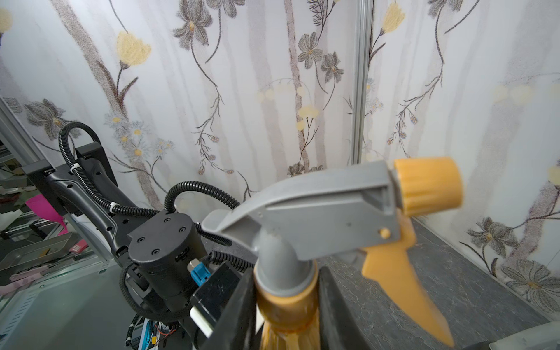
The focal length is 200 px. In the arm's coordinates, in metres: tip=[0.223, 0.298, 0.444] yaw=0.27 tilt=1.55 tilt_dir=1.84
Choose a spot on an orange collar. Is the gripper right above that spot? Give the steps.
Orange collar: pixel (288, 305)
Going straight down, the gripper lands at: (285, 282)
Gap right in the picture ≈ 0.001 m
Gap up in the picture ≈ -0.014 m
Picture right, in the arm's axes = (cos(yaw), sin(yaw)) = (cos(0.27), sin(0.27)) = (0.964, 0.267)
Picture up, in the arm's axes = (-sin(yaw), cos(yaw)) = (-0.267, 0.964)
Move = gap right · picture right + gap up · picture up = 0.001 · (0.964, 0.267) + (-0.014) · (-0.267, 0.964) = (0.005, -0.013) m
Target = tip + move = (0.223, 0.298) + (0.005, -0.013) = (0.228, 0.285) m
Length of the move = √(0.005² + (-0.013)²) = 0.014 m
Lined up (within 0.02 m)? 0.014 < 0.02, so yes
